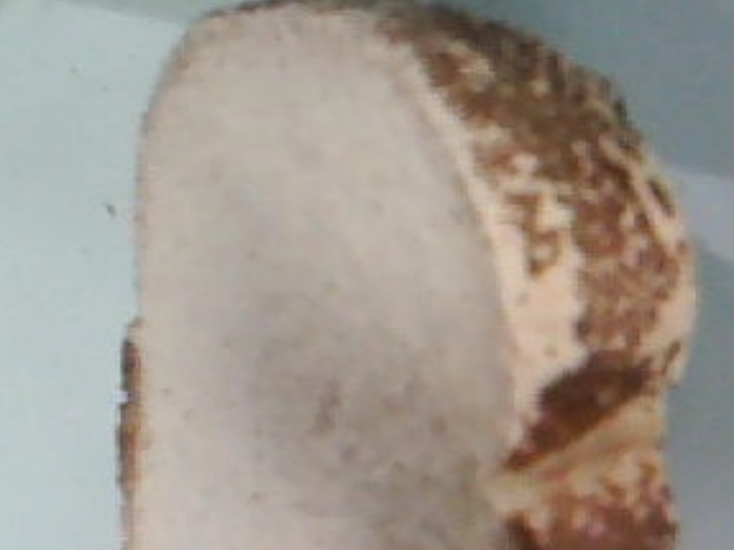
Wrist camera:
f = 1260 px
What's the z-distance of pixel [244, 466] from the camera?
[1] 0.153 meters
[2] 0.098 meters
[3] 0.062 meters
1
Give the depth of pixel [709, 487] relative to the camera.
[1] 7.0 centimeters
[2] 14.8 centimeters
2
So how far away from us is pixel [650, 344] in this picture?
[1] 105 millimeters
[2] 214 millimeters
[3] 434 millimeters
1
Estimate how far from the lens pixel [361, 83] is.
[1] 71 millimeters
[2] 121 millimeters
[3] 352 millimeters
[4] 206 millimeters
2
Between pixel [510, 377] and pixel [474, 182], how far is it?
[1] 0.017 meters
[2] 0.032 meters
1
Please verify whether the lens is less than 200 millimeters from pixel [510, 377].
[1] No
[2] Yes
2
